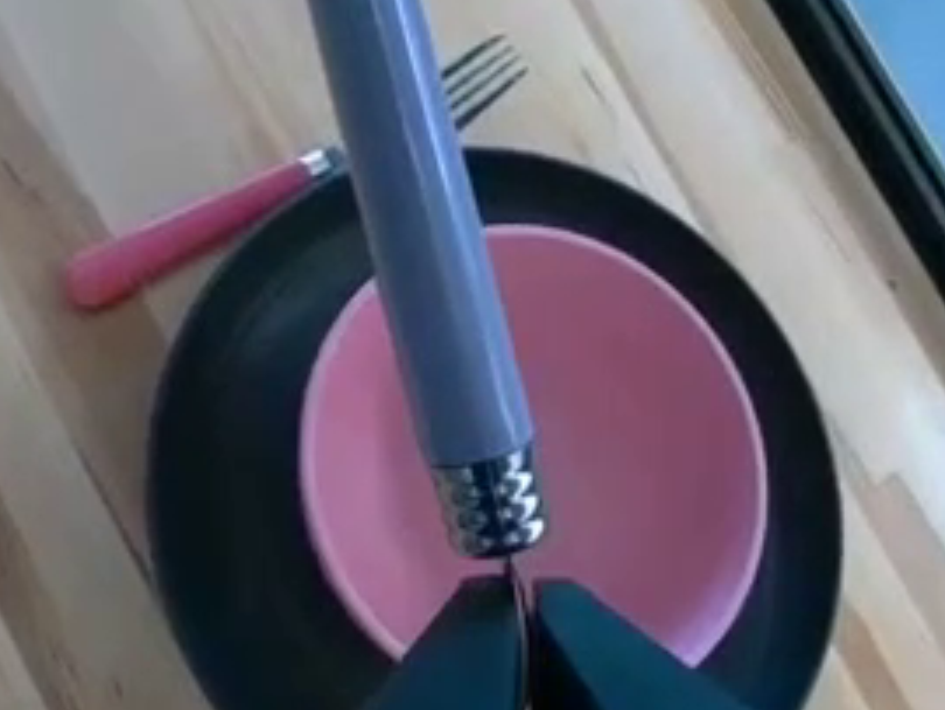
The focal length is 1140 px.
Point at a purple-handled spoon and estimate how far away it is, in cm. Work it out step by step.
Position in the image: (386, 117)
Endpoints: (361, 209), (467, 183)
Size in pixels = sqrt((467 - 361)^2 + (209 - 183)^2) = 109 px
Real size ≈ 1.0 cm
Depth = focal length * real size / size in pixels = 1140 * 1.0 / 109 = 10.5 cm
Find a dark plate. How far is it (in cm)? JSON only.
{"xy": [218, 466], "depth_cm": 38.6}
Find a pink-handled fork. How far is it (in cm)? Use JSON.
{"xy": [201, 229], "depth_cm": 40.9}
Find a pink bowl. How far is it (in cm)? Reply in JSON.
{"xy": [631, 431], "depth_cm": 39.3}
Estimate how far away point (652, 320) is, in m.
0.376
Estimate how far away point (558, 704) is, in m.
0.087
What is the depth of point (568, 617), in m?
0.095
